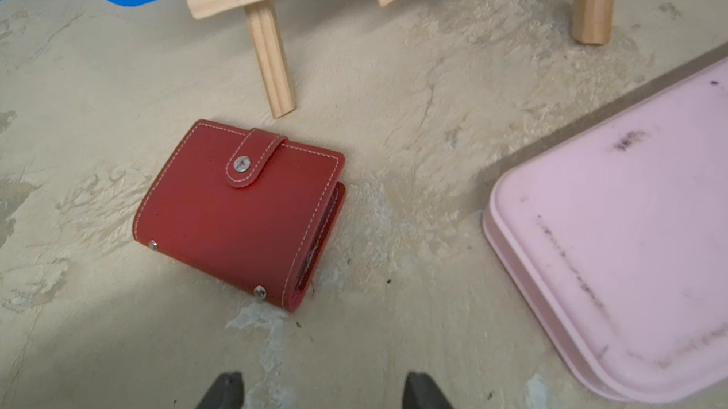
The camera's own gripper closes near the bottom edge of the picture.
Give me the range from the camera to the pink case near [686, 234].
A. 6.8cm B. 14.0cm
B.
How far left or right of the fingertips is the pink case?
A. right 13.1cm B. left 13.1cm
A.
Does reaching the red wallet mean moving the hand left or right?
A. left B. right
A.
